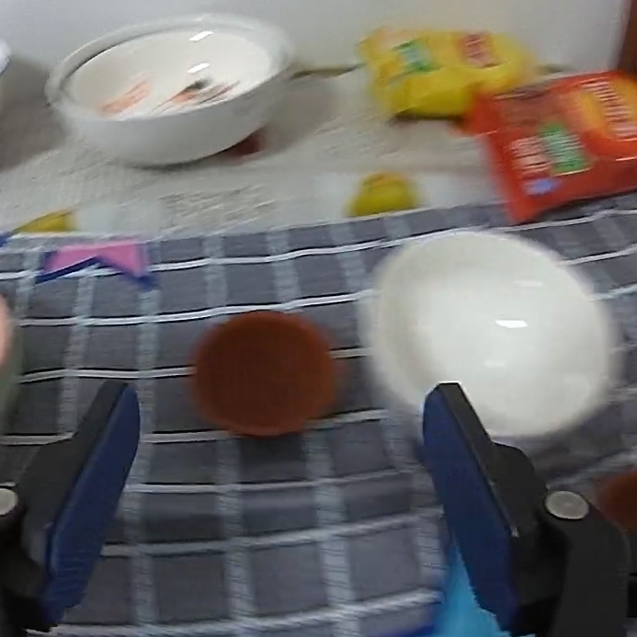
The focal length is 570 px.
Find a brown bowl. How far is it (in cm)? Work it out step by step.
Position in the image: (262, 370)
Edges: (192, 373), (337, 373)
Size in pixels = 337 − 192 = 145 px
Actual size ≈ 7.1 cm
Distance = focal length × actual size / size in pixels = 570 × 7.1 / 145 = 27.9 cm
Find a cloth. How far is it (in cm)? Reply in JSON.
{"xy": [247, 557], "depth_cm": 22.5}
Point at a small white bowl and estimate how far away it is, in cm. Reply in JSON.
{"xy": [487, 312], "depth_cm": 29.1}
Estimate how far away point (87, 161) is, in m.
0.455
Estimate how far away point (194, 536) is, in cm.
22.9
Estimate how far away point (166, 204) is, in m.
0.398
